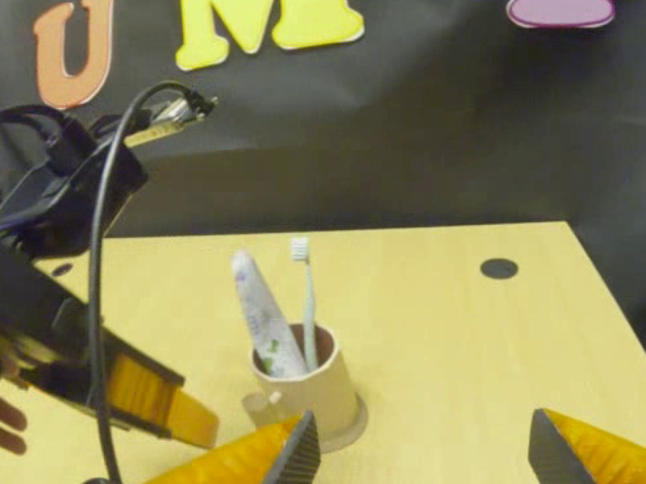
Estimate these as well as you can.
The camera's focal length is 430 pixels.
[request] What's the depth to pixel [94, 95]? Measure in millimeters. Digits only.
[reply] 704
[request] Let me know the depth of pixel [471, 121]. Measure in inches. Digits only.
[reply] 22.7
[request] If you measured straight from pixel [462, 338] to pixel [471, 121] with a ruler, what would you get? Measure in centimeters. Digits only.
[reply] 36.6
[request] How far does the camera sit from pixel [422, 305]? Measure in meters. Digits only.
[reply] 0.518
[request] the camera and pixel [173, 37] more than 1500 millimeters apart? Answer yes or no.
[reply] no
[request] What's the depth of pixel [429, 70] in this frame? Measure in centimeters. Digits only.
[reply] 55.3
